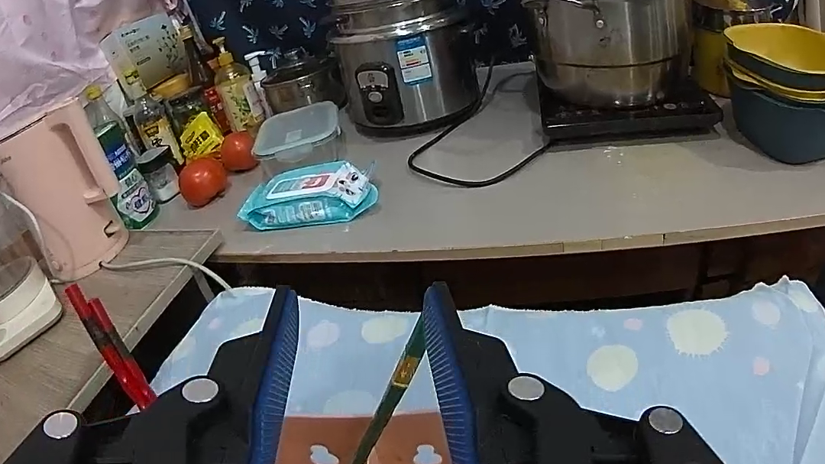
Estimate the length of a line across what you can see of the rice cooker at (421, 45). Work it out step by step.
True size ~ 23.1 cm
Opposite edges: (341, 68), (469, 32)
Apparent size = sqrt((469 - 341)**2 + (68 - 32)**2) = 133 px
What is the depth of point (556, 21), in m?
0.58
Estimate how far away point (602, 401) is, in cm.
31.6
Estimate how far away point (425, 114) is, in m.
0.79
